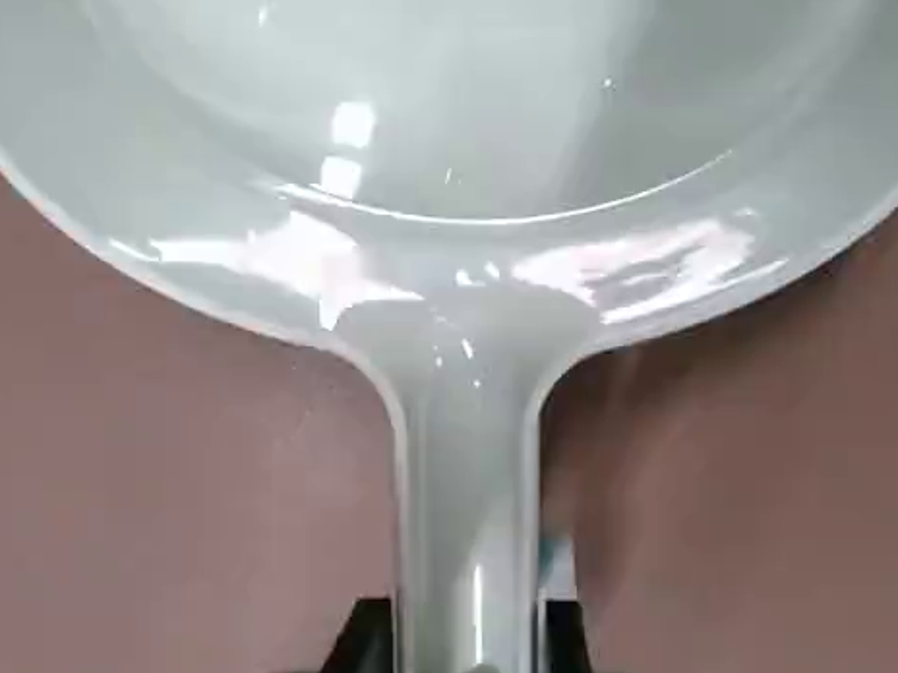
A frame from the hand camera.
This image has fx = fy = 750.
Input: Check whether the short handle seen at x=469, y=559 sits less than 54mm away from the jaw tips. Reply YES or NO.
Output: YES
